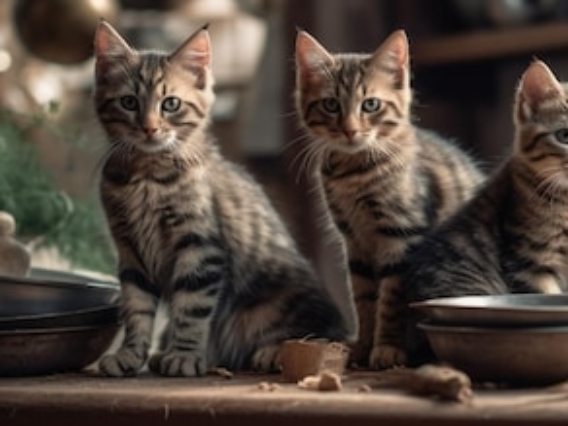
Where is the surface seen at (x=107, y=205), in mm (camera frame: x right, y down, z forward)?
(-276, -13, 2344)

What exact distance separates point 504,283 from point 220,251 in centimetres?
45

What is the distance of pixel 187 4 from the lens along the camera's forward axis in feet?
16.4

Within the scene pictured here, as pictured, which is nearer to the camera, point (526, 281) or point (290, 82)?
point (526, 281)

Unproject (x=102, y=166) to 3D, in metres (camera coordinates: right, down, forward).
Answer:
(-0.29, -0.07, 2.37)

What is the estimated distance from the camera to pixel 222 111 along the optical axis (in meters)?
4.73

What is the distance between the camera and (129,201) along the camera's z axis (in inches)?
91.2

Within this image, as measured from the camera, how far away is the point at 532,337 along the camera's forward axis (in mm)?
1850

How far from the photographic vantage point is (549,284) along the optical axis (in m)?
2.18

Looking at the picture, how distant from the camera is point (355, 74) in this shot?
88.1 inches

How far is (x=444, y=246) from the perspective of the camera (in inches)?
86.3

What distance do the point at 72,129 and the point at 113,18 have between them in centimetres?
64

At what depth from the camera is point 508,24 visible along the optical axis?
3.51m

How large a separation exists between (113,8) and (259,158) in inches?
25.8

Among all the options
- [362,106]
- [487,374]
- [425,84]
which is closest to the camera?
[487,374]

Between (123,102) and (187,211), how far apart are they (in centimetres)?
19

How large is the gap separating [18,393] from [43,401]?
0.17ft

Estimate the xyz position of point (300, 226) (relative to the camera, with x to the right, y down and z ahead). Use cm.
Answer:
(4, 4, 382)

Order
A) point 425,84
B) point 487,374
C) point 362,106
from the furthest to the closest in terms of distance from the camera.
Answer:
1. point 425,84
2. point 362,106
3. point 487,374

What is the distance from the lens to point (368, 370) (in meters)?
2.21

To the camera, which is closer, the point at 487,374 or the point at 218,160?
the point at 487,374

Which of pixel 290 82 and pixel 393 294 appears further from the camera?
pixel 290 82

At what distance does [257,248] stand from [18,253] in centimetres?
40
